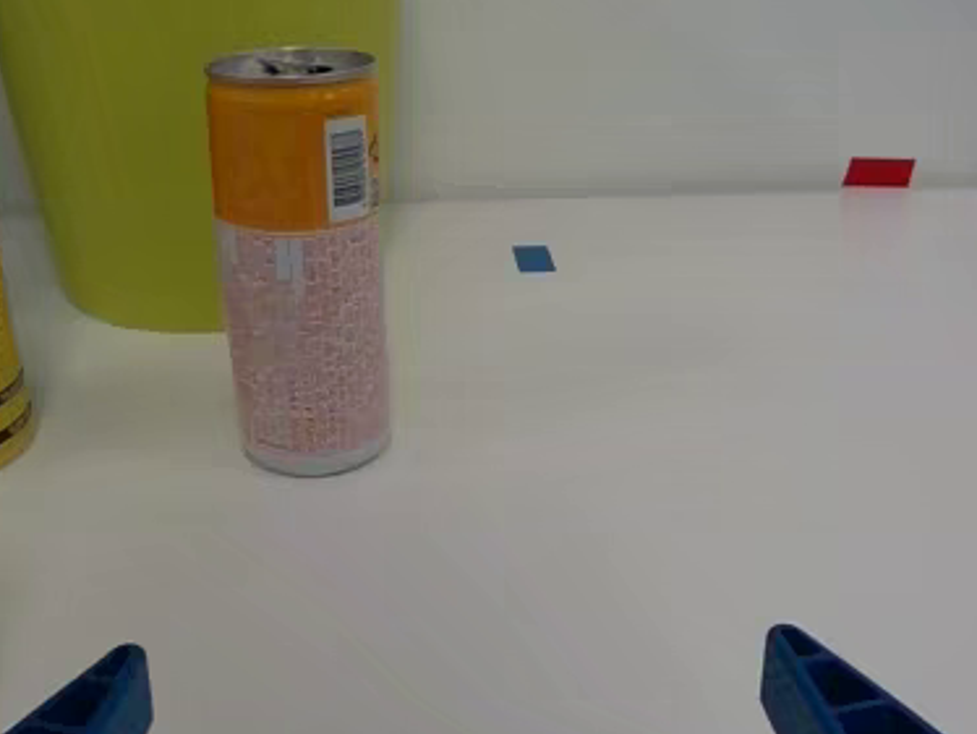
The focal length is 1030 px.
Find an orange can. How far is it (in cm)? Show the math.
Position in the image: (293, 160)
Opposite edges: (221, 264), (381, 258)
Size in pixels = sqrt((381 - 221)**2 + (264 - 258)**2) = 160 px
Real size ~ 4.9 cm
Depth = focal length * real size / size in pixels = 1030 * 4.9 / 160 = 31.5 cm
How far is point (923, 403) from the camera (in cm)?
39.8
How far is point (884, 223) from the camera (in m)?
0.593
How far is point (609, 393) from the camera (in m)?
0.403
